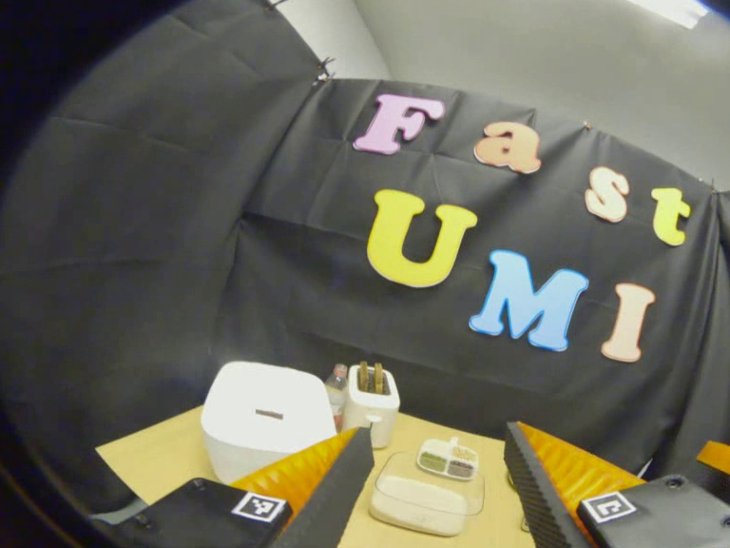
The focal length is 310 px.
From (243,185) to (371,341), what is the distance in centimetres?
80.1

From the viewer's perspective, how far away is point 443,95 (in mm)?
1002

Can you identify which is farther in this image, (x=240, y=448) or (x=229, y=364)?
(x=229, y=364)

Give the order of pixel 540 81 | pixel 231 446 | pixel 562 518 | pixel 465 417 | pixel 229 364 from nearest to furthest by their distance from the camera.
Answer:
pixel 562 518 → pixel 231 446 → pixel 229 364 → pixel 465 417 → pixel 540 81

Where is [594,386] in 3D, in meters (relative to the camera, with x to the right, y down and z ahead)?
(0.693, 0.394, 0.678)

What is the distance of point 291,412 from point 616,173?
126.1 centimetres

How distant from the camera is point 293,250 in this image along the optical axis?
1.04m

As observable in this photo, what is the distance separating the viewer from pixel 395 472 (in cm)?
59.7

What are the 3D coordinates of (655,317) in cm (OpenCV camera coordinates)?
(91.8, 13.8, 63.4)

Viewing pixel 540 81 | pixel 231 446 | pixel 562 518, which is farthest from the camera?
pixel 540 81

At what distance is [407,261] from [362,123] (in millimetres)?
655

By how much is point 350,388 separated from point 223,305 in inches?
25.81

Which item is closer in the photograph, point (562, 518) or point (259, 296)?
point (562, 518)

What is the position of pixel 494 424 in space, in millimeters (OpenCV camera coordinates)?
(394, 551, 797)

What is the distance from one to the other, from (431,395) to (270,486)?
2.933 feet

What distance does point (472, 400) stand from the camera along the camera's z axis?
830mm

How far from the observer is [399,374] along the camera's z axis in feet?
2.97

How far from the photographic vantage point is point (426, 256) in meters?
0.92

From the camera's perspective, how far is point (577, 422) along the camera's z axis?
680mm

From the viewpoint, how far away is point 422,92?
1.03 m

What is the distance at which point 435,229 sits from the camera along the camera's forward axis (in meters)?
0.92

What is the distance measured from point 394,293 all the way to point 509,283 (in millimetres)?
354

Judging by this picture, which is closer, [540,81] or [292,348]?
[292,348]
